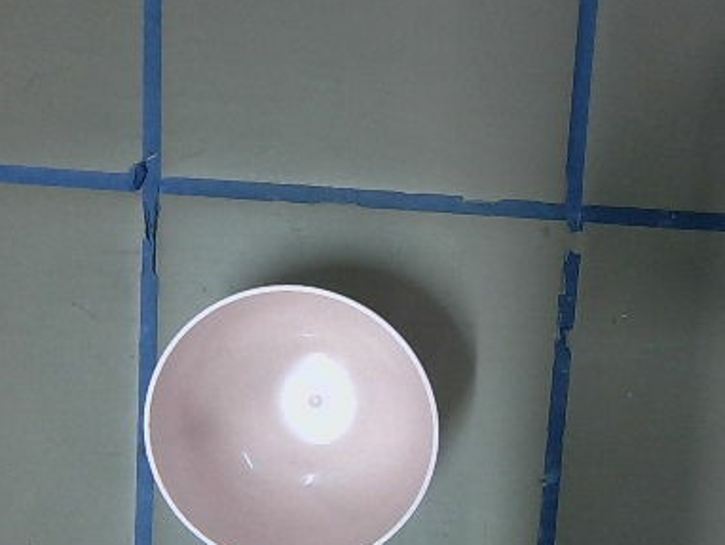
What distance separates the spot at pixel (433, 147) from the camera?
19.4 in
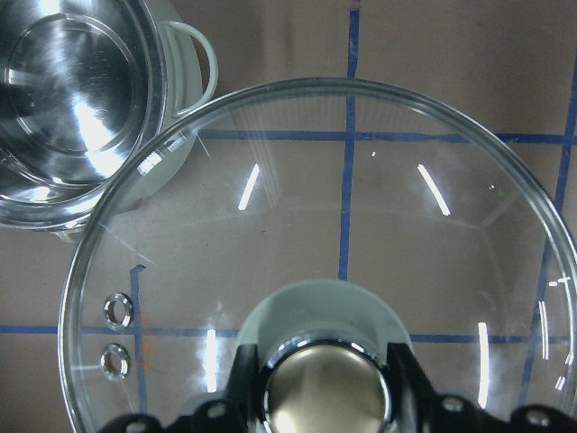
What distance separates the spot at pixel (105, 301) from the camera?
9.0 in
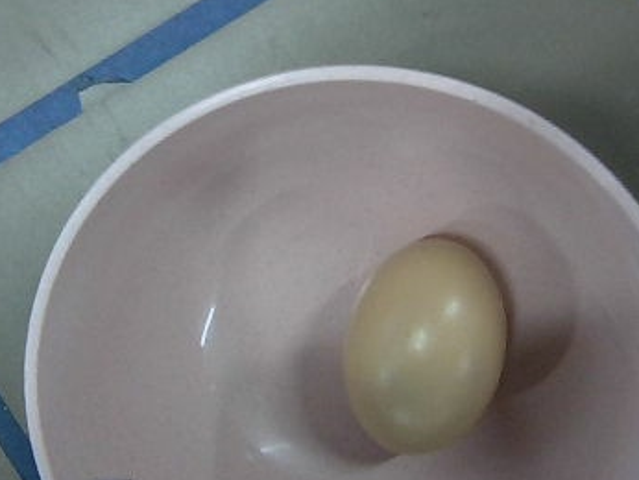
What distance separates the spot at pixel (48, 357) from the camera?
7.8 in
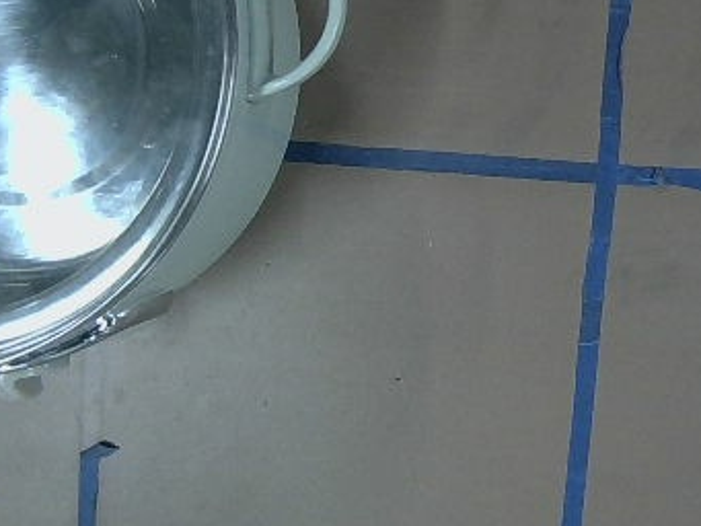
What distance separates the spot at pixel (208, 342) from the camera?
19.0 in
